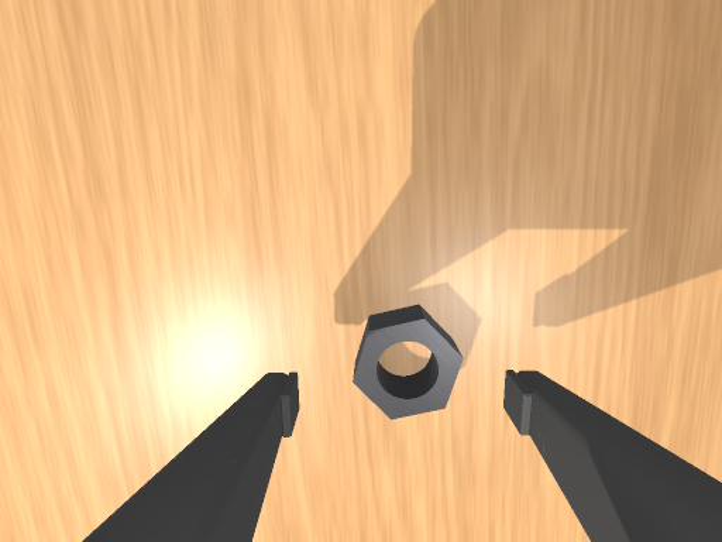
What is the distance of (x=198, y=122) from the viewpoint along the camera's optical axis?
13.4cm

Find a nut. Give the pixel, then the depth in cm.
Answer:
(416, 386), 14.0 cm

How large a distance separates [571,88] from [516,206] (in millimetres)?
40

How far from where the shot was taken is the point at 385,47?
0.417 feet

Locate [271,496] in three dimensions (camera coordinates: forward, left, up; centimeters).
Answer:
(16.1, 3.6, -9.1)

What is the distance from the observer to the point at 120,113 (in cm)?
13.4

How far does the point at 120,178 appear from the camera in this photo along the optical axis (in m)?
0.14

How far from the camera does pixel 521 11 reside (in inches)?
4.88

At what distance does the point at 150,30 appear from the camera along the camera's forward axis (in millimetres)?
129

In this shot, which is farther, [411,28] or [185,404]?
[185,404]

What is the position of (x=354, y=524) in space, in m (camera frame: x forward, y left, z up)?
(0.163, 0.003, -0.103)

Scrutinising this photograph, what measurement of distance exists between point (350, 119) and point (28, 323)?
141mm

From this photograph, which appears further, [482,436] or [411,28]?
[482,436]

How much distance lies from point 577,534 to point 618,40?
0.18 meters

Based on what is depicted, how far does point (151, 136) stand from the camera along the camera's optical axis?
5.32 inches

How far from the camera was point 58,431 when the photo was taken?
159 millimetres

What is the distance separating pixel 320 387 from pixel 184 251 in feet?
0.23
